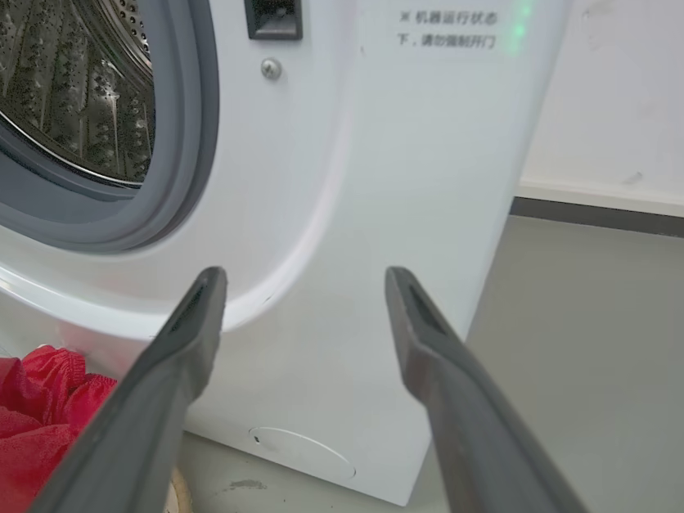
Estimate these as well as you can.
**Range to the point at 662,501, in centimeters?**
46.6

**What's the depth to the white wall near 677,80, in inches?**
24.8

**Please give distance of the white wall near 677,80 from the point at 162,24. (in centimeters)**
76.1

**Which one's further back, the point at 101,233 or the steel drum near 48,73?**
steel drum near 48,73

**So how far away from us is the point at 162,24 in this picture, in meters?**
0.164

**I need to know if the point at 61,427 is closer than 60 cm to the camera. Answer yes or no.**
yes

